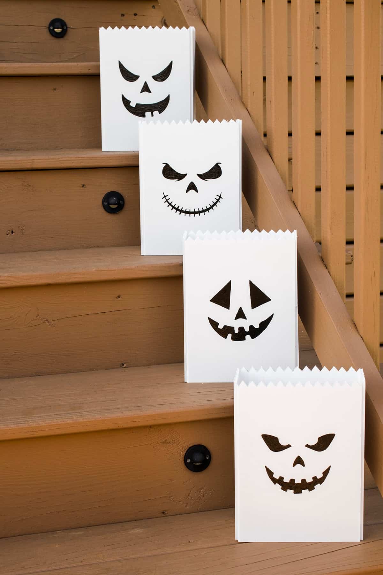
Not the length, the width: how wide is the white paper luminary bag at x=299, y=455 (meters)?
0.20 metres

